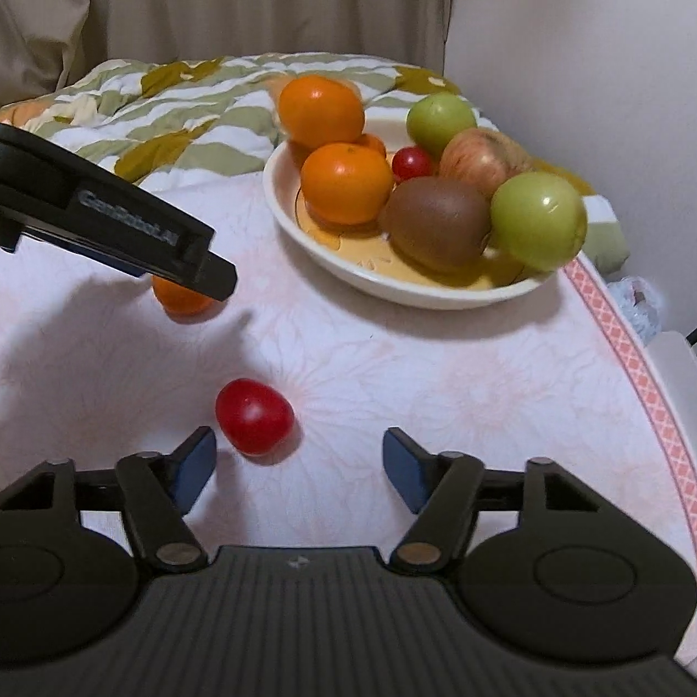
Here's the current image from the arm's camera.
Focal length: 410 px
How wide does the small red tomato located at (256, 417) measure? Give it in cm.
Answer:
roughly 2.8 cm
In this picture, how far from the camera is the small red tomato located at (256, 417)? Give it in cm.
Answer:
Depth: 16.3 cm.
Measure the small red tomato located at (256, 417) to the apple located at (536, 211), straight line. Give it in cm.
Answer:
Around 16.4 cm, point to point.
